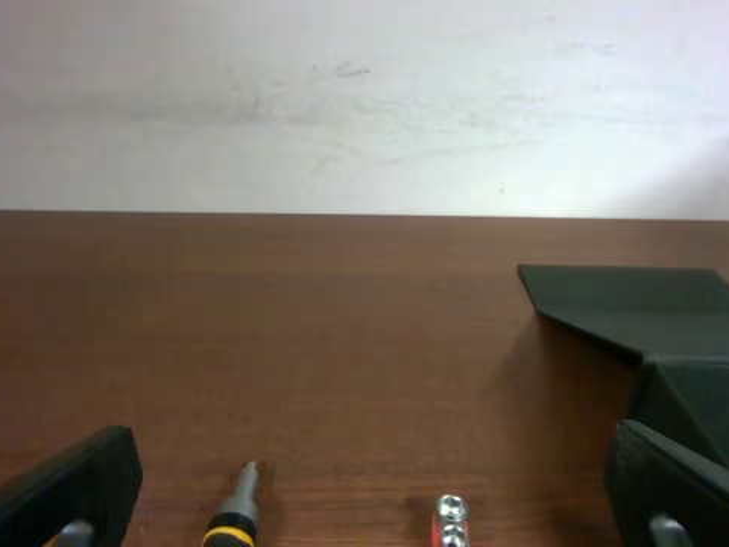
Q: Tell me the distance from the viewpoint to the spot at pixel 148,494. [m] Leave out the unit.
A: 0.285
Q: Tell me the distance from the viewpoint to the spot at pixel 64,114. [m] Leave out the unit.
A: 0.591
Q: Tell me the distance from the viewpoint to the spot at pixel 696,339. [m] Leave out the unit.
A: 0.302
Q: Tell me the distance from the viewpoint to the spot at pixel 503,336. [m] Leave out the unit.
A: 0.419
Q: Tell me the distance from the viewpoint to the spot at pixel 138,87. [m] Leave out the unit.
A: 0.573
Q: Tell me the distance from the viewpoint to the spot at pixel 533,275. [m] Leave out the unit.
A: 0.501
